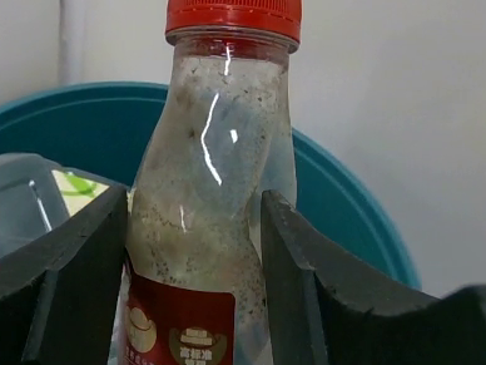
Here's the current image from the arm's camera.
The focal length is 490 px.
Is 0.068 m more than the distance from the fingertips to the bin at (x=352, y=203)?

no

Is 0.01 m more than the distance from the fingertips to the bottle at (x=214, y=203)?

no

